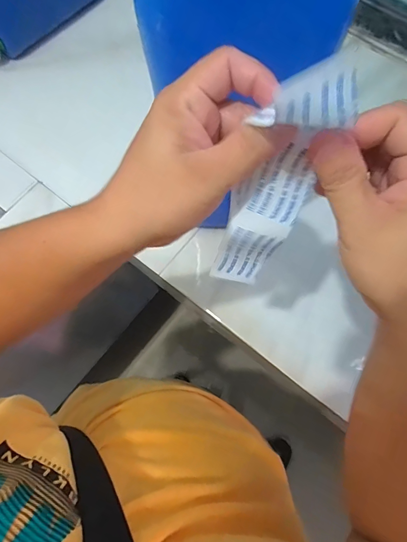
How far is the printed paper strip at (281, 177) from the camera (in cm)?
22.8
